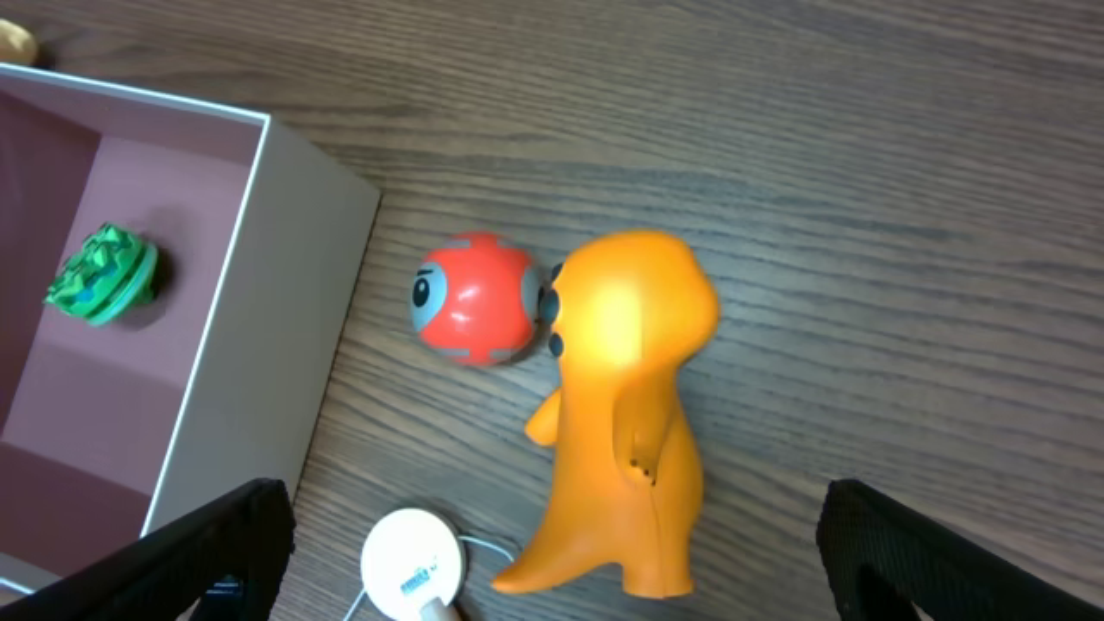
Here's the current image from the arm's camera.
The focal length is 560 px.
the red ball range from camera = 22.6 cm
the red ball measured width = 5.3 cm
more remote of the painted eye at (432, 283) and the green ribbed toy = the green ribbed toy
